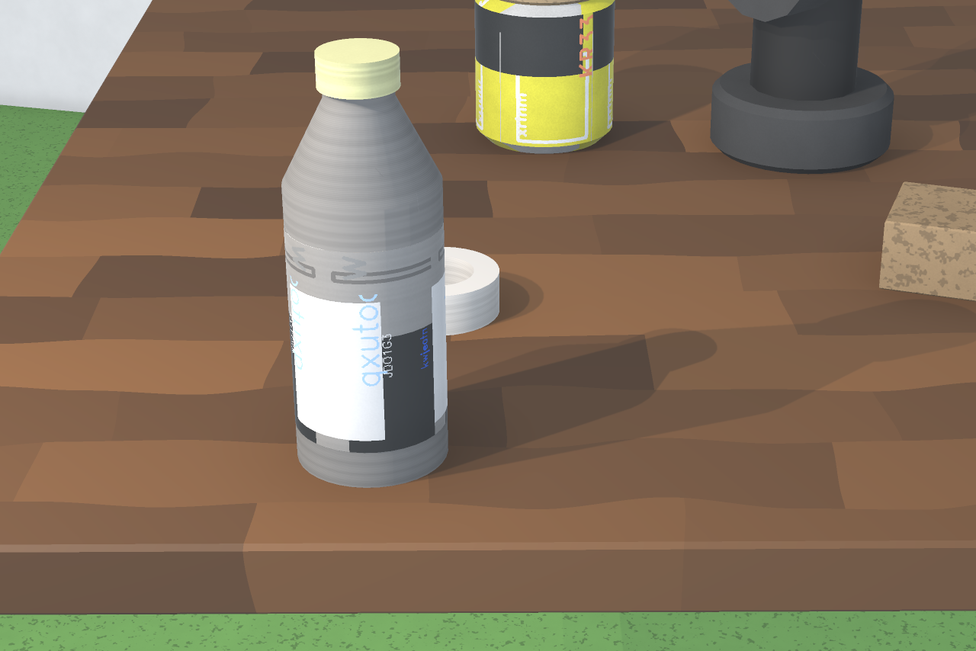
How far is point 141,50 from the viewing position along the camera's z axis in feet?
3.968

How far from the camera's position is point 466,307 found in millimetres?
826

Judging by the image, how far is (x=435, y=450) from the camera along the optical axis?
0.720 m

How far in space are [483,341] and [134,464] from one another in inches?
6.71

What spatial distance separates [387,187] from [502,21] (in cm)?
35.9

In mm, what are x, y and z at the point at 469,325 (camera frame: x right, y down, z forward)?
(-8, 0, 831)

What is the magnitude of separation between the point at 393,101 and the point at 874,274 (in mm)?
306

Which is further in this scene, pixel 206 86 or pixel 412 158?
pixel 206 86

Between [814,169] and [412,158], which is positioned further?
[814,169]

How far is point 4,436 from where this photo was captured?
2.460ft

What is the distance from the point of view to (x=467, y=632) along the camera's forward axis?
6.784 feet

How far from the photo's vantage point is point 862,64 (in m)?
1.171

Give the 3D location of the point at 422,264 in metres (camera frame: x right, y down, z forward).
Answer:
(-0.024, -0.022, 0.682)

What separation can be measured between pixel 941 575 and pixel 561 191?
36.5 cm

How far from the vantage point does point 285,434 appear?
2.459ft

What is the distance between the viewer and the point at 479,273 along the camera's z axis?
842mm

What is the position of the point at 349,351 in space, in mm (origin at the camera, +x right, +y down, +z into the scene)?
(-50, 9, 687)

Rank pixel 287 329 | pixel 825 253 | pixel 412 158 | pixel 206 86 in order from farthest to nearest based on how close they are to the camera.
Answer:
pixel 206 86
pixel 825 253
pixel 287 329
pixel 412 158

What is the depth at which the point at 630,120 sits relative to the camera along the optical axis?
3.545 feet

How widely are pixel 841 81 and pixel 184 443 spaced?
438 millimetres

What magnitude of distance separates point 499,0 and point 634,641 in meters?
1.173

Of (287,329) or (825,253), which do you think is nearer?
(287,329)

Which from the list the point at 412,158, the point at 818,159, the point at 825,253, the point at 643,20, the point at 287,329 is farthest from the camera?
the point at 643,20
